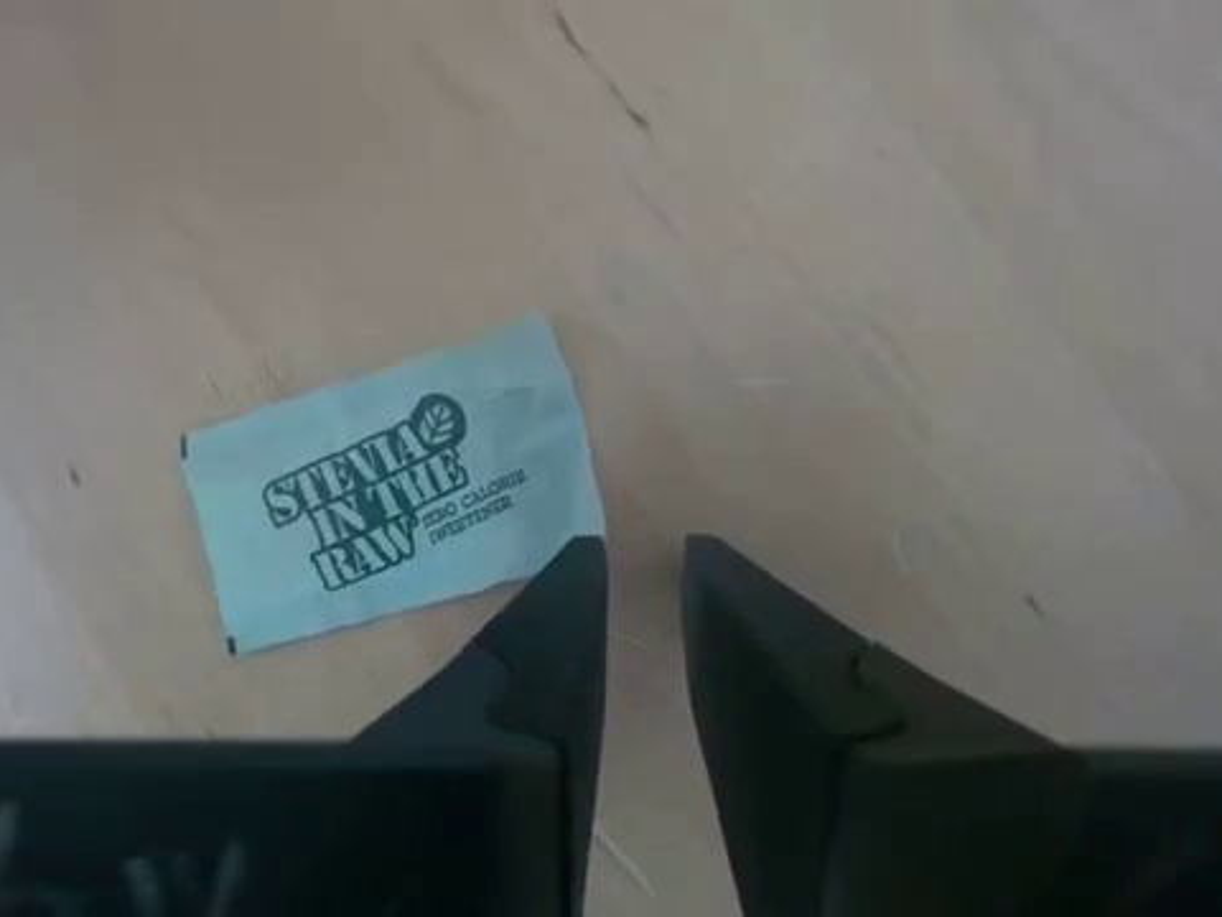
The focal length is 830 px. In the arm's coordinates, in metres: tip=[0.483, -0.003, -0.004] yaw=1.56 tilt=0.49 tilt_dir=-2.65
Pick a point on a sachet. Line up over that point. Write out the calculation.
Sachet: pixel (571, 497)
Spot straight below the gripper: (645, 601)
Gap right in the image ≈ -0.009 m
Gap up in the image ≈ 0.014 m
Image right, in the arm's axes = (cos(yaw), sin(yaw)) = (cos(1.56), sin(1.56)) = (0.011, 1.000)
Image up, in the arm's axes = (-sin(yaw), cos(yaw)) = (-1.000, 0.011)
Move = gap right × image right + gap up × image up = -0.009 × (0.011, 1.000) + 0.014 × (-1.000, 0.011) = (-0.014, -0.009) m
Target = tip + move = (0.483, -0.003) + (-0.014, -0.009) = (0.469, -0.012) m
Length of the move = √((-0.014)² + (-0.009)²) = 0.017 m
Lined up to begin with (within 0.02 m)? 0.017 < 0.02, so yes
